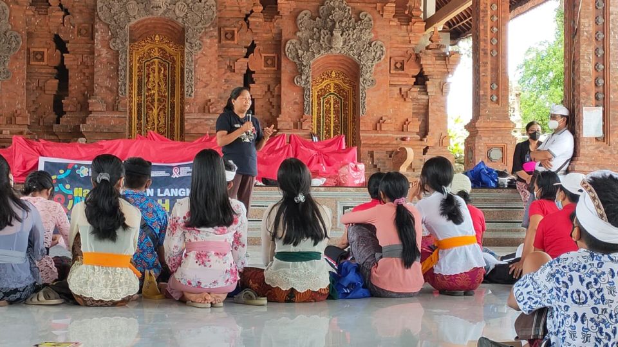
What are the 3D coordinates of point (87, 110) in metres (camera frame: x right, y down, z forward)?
(-4.10, -1.16, 12.84)

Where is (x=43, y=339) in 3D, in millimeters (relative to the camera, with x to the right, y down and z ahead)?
(-1214, 761, 3164)

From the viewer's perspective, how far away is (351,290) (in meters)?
4.52

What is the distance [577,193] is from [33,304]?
3.13 metres

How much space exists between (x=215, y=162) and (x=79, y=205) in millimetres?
840

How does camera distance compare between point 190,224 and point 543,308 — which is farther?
point 190,224

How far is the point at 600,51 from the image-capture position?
8.38 m

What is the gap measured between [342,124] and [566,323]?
1148 cm

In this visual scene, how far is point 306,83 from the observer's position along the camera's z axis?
1325cm

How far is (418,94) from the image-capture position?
13969 mm

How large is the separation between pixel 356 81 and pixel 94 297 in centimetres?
1038

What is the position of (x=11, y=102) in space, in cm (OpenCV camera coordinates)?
(-541, -129, 1259)

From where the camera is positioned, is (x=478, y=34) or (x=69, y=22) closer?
(x=478, y=34)

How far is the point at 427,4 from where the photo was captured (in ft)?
52.9

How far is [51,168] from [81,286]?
13.4ft

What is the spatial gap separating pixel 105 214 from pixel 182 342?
1.06 meters

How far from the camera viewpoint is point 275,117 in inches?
528

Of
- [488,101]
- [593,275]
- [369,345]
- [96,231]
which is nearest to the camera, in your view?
[593,275]

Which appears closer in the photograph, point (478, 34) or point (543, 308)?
point (543, 308)

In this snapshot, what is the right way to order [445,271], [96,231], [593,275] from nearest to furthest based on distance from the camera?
[593,275], [96,231], [445,271]

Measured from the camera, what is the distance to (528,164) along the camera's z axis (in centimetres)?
802

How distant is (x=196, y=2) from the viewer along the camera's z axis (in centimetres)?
1302

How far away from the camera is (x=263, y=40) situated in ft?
44.4
